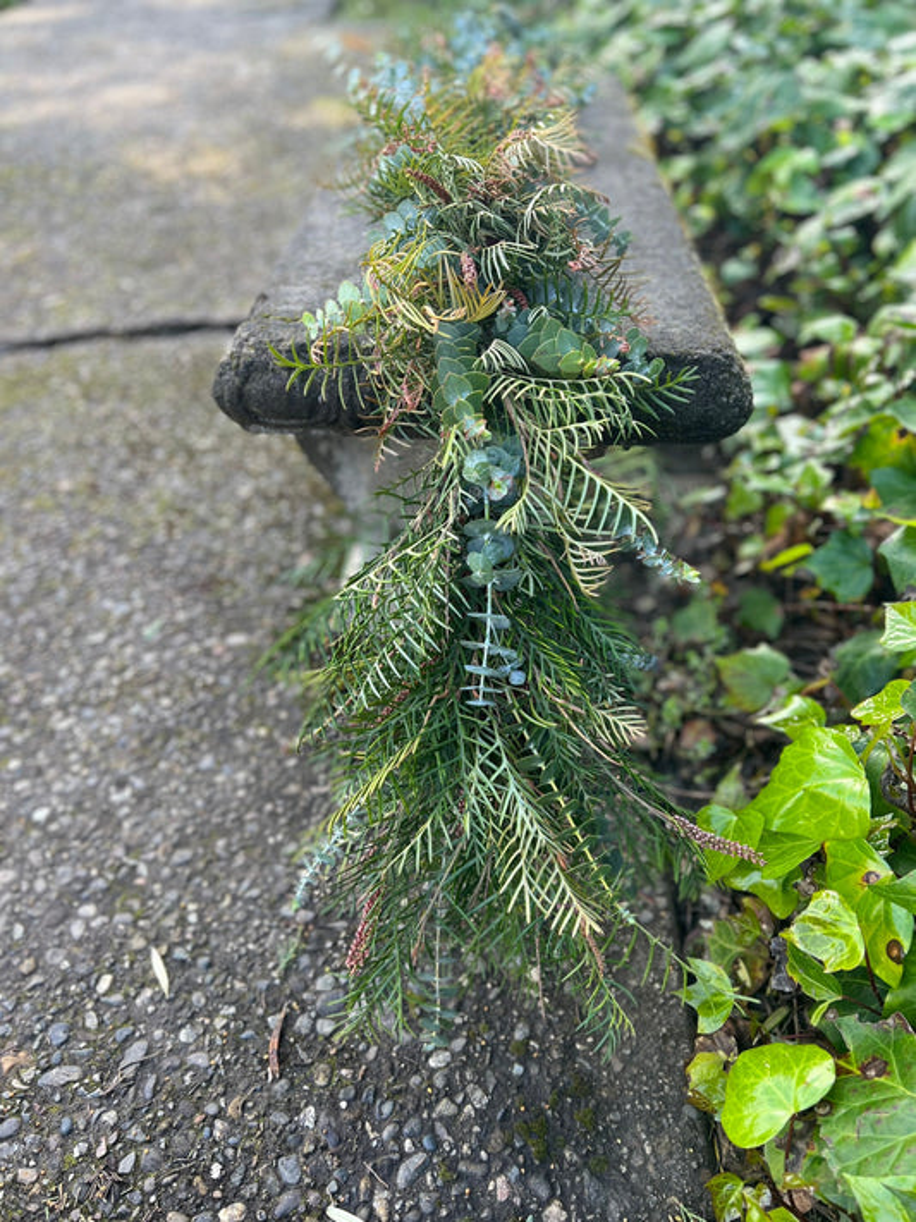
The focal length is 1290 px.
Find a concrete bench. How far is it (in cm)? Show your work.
Pixel: (647, 267)
Opposite edges: (219, 370), (703, 277)
Size in pixels = sqrt((703 - 219)^2 + (370 - 277)^2) = 493 px
Actual size ≈ 38.5 cm
Depth = focal length * actual size / size in pixels = 1290 * 38.5 / 493 = 100.7 cm
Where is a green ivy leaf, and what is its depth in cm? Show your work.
Pixel: (812, 800)
Opposite edges: (769, 877), (846, 738)
Size in pixels = sqrt((846 - 769)^2 + (877 - 738)^2) = 159 px
Actual size ≈ 10.1 cm
Depth = focal length * actual size / size in pixels = 1290 * 10.1 / 159 = 81.9 cm
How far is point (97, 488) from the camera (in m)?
1.36
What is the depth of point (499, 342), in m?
0.82
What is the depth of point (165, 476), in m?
1.37
